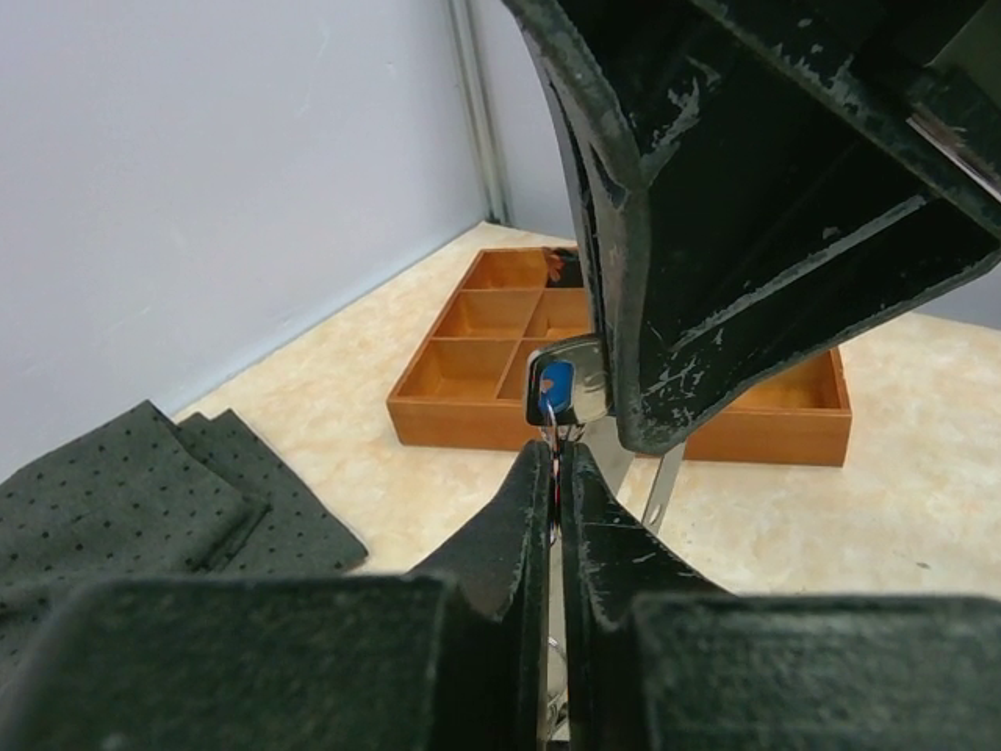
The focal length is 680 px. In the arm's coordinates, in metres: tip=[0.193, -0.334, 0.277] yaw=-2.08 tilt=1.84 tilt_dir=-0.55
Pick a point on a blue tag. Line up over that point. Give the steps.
Blue tag: at (559, 374)
Where the gripper would land: (558, 463)
Offset right in the image ≈ 0.003 m
Offset up in the image ≈ -0.002 m
Image right, in the arm's axes = (cos(yaw), sin(yaw)) = (cos(-2.08), sin(-2.08)) = (-0.487, -0.873)
Image up, in the arm's axes = (-sin(yaw), cos(yaw)) = (0.873, -0.487)
Move = offset right × image right + offset up × image up = 0.003 × (-0.487, -0.873) + (-0.002) × (0.873, -0.487) = (-0.003, -0.002) m
Target = tip + move = (0.193, -0.334) + (-0.003, -0.002) = (0.190, -0.336) m
Distance to move = √((-0.003)² + (-0.002)²) = 0.004 m
Lined up already (within 0.02 m)? 0.004 < 0.02, so yes
